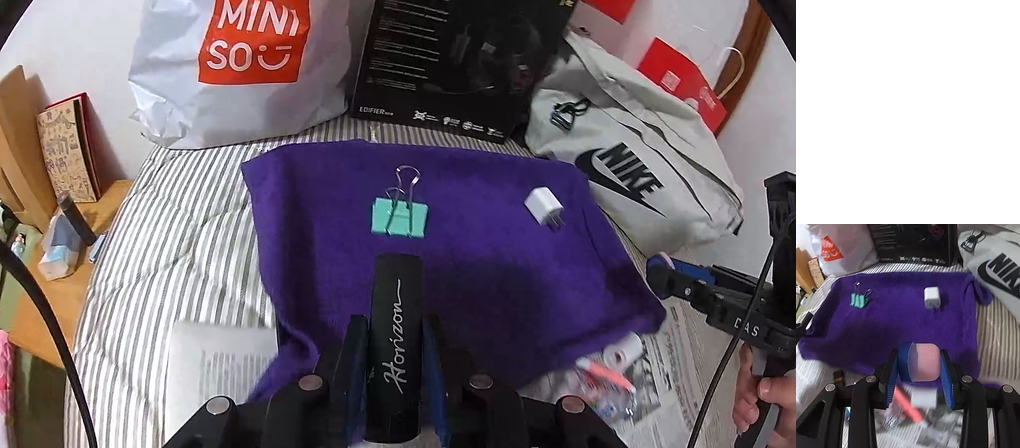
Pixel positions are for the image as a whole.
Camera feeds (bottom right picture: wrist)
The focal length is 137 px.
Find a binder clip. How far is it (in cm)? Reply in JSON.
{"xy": [860, 299], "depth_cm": 27.7}
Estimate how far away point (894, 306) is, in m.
0.268
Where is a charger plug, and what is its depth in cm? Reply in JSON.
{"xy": [931, 298], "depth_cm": 23.5}
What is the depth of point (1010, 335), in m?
0.201
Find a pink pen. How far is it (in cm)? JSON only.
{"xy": [909, 405], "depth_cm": 15.8}
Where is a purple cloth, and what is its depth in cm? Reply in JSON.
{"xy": [894, 322], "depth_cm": 24.7}
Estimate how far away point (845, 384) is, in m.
0.193
